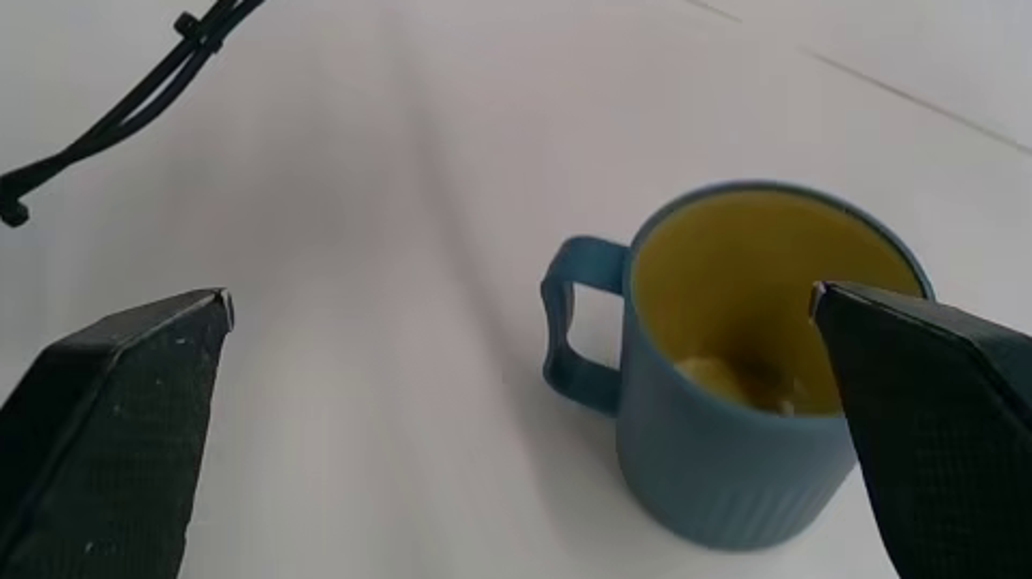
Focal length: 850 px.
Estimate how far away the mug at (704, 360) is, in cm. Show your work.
Actual size ≈ 10.5 cm
Opposite edges: (638, 501), (789, 183)
Apparent size = √((789 - 638)² + (501 - 183)²) = 352 px
Distance = focal length · actual size / apparent size = 850 · 10.5 / 352 = 25.4 cm
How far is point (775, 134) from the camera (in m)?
0.384
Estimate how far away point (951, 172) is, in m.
0.359
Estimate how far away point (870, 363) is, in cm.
9.2
